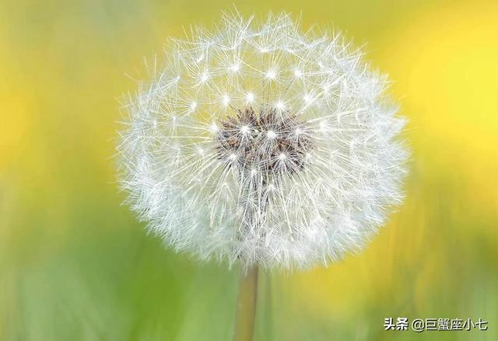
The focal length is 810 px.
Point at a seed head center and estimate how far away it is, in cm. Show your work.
Pixel: (264, 141)
Endpoints: (216, 137), (311, 146)
Span in the image = √((311 − 216)² + (146 − 137)²) = 95 px
Actual span ≈ 1.5 cm
Distance from the camera = focal length × actual span / span in the image = 810 × 1.5 / 95 = 12.8 cm
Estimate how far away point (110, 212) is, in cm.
17.4
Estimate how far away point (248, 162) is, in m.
0.126
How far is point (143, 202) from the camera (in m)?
0.135
